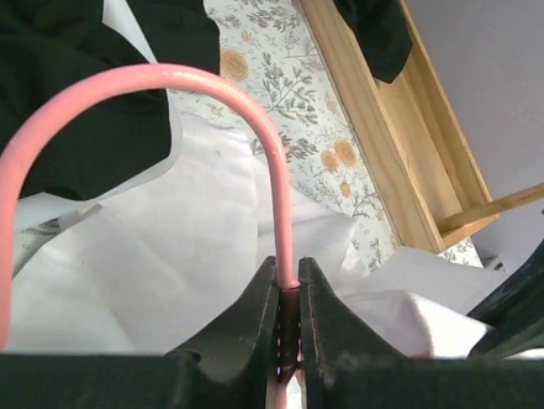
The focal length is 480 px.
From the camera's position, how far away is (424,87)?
30.91 inches

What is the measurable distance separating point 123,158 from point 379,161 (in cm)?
42.9

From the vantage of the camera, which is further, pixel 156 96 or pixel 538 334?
pixel 156 96

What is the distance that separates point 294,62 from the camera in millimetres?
605

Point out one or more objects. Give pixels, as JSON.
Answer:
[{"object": "pink hanger", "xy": [151, 73]}]

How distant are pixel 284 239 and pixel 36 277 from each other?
258mm

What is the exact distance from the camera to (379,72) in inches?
26.47

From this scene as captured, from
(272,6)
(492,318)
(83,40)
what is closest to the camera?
(492,318)

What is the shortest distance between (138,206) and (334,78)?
1.198ft

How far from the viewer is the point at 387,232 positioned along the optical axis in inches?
24.10

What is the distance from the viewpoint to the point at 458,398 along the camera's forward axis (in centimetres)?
3.1

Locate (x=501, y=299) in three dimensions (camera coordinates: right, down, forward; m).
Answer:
(0.090, 0.037, 0.181)

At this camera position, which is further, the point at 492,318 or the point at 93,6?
the point at 93,6

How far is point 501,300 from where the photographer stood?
0.592 ft

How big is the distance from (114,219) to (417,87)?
59.6 cm

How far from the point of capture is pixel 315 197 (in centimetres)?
54.0

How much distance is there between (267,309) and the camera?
99 millimetres

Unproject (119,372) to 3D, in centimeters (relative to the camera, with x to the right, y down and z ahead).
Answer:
(-1.1, 1.2, 3.4)
